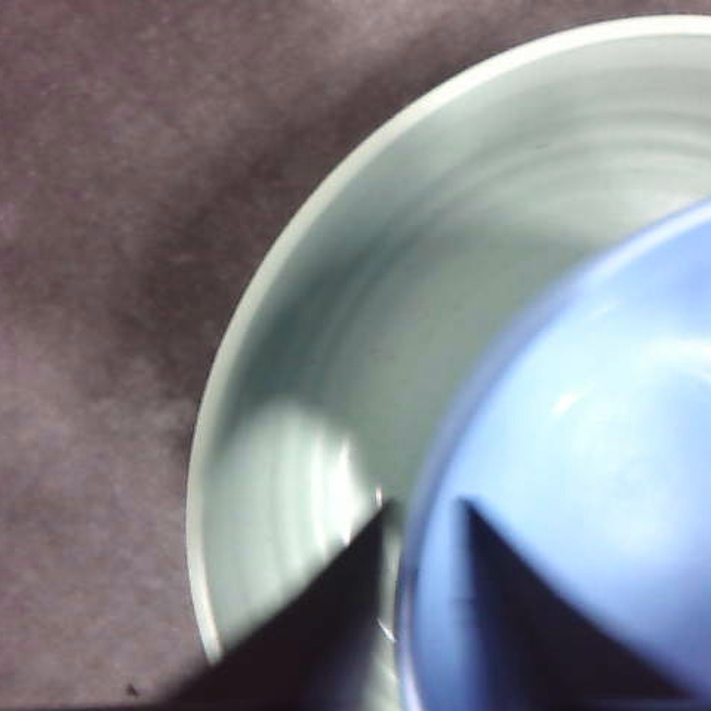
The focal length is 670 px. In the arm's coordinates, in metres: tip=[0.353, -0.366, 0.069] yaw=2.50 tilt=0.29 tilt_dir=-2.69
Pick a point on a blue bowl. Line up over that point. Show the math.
Blue bowl: at (656, 459)
Where the gripper would land: (413, 468)
Error right in the image ≈ 0.067 m
Error up in the image ≈ -0.004 m
Image right, in the arm's axes = (cos(yaw), sin(yaw)) = (cos(2.50), sin(2.50)) = (-0.801, 0.598)
Image up, in the arm's axes = (-sin(yaw), cos(yaw)) = (-0.598, -0.801)
Move = error right * image right + error up * image up = 0.067 * (-0.801, 0.598) + (-0.004) * (-0.598, -0.801) = (-0.051, 0.043) m
Target = tip + move = (0.353, -0.366) + (-0.051, 0.043) = (0.302, -0.323) m
Length of the move = sqrt((-0.051)^2 + 0.043^2) = 0.067 m
Lined up already (within 0.02 m)? 0.067 >= 0.02, so no
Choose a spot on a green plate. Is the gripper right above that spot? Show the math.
Green plate: at (329, 385)
Where the gripper would land: (413, 468)
Error right in the image ≈ -0.019 m
Error up in the image ≈ 0.019 m
Image right, in the arm's axes = (cos(yaw), sin(yaw)) = (cos(2.50), sin(2.50)) = (-0.801, 0.598)
Image up, in the arm's axes = (-sin(yaw), cos(yaw)) = (-0.598, -0.801)
Move = error right * image right + error up * image up = -0.019 * (-0.801, 0.598) + 0.019 * (-0.598, -0.801) = (0.004, -0.027) m
Target = tip + move = (0.353, -0.366) + (0.004, -0.027) = (0.357, -0.393) m
Length of the move = sqrt(0.004^2 + (-0.027)^2) = 0.027 m
Lined up (within 0.02 m)? 0.027 >= 0.02, so no
